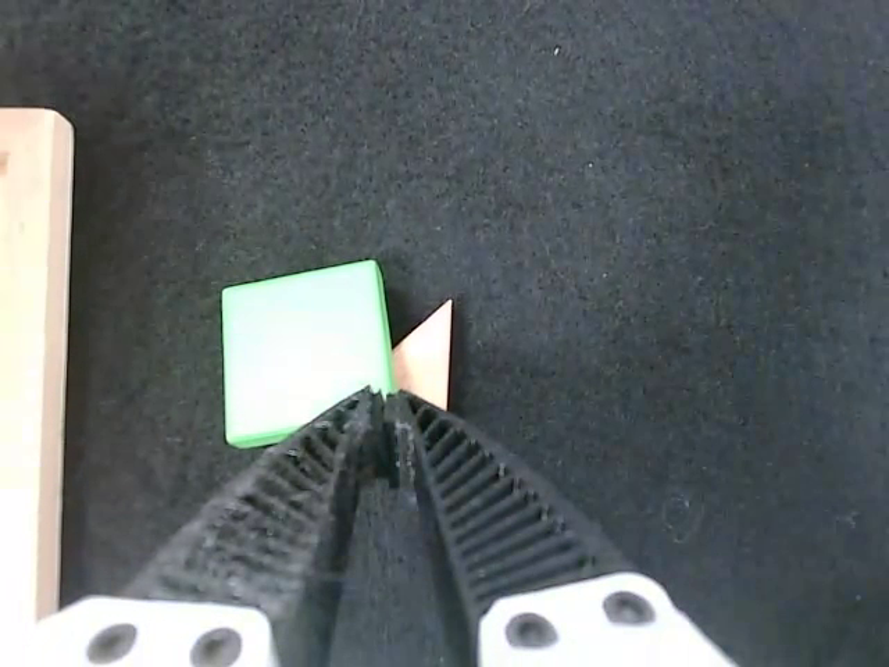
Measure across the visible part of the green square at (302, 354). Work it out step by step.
Real size ≈ 3.6 cm
Edge pixels: (222, 370), (390, 338)
Size in pixels = √((390 - 222)² + (370 - 338)²) = 171 px
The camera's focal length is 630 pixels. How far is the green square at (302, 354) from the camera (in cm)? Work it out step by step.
Distance = focal length · real size / size in pixels = 630 · 3.6 / 171 = 13.3 cm
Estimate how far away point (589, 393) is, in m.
0.148
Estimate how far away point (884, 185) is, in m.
0.159
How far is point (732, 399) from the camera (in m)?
0.150
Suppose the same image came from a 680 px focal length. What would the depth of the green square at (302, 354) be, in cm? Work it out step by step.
Distance = focal length · real size / size in pixels = 680 · 3.6 / 171 = 14.3 cm
